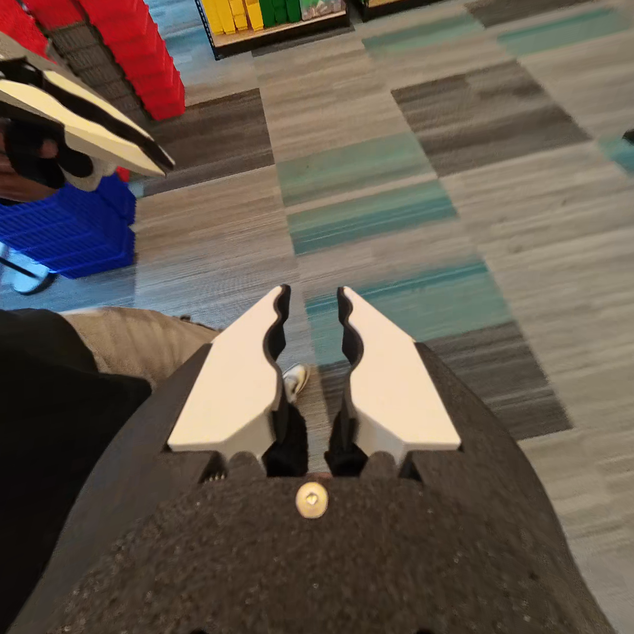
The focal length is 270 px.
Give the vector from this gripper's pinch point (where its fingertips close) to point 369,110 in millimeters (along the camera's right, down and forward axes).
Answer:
(368, -1443, 1728)

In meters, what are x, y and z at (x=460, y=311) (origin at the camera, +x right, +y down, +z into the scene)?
(0.674, -0.026, 1.249)

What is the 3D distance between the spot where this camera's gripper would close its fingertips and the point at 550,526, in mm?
124

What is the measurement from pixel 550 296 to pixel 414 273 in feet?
2.006

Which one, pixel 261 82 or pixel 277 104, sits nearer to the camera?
pixel 277 104

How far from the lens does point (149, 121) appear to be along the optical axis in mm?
2115

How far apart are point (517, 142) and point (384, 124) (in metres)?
0.820

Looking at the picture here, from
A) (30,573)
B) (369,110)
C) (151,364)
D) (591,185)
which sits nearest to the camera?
(30,573)

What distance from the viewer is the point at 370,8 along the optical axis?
2.267 metres

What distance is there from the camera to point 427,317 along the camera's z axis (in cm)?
125.6

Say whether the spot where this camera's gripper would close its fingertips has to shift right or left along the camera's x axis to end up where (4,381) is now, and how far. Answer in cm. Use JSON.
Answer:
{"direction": "left", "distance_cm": 25.1}

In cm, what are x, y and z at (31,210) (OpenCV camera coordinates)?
(-123.4, -46.0, 114.9)

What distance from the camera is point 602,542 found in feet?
2.929

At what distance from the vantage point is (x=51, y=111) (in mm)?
188

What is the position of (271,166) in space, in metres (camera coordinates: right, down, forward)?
(-0.300, -1.001, 1.770)

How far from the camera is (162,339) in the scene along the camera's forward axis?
360 millimetres

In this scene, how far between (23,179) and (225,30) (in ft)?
10.440

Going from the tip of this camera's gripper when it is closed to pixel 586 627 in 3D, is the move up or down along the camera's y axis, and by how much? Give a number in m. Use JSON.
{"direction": "down", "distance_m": 0.061}

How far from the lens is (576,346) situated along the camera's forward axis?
113.5 centimetres

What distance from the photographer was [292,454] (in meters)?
0.429

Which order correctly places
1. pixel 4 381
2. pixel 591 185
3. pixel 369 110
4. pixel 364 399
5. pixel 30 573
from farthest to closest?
pixel 369 110
pixel 591 185
pixel 4 381
pixel 30 573
pixel 364 399

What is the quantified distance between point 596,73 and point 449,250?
176.8 centimetres

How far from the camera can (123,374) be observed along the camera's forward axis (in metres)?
0.307

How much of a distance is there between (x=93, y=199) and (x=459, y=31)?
9.645 feet

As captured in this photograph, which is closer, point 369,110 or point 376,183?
point 376,183

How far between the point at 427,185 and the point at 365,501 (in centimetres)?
183.1
